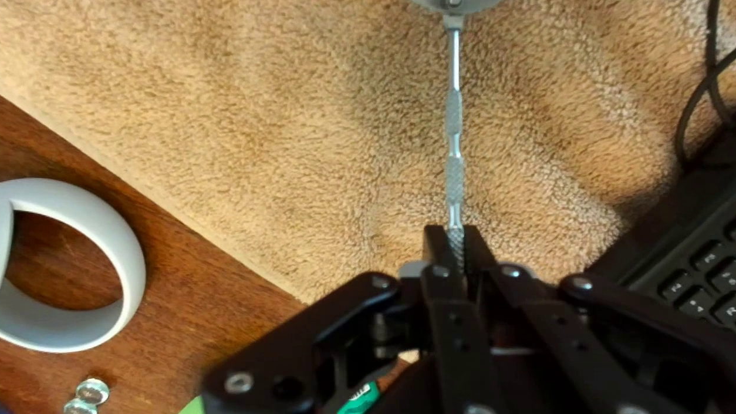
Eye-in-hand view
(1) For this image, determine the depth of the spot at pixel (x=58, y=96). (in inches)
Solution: Approximately 7.7 inches.
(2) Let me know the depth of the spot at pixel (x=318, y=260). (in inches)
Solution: Approximately 9.1 inches.
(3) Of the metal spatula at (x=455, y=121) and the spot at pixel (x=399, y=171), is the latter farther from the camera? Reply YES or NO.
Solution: YES.
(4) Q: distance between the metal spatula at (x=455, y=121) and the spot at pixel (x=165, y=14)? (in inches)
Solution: Approximately 5.1 inches.
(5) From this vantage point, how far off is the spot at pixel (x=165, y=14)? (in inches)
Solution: Approximately 7.1 inches.
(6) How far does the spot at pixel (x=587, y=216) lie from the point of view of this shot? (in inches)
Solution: Approximately 8.4 inches.
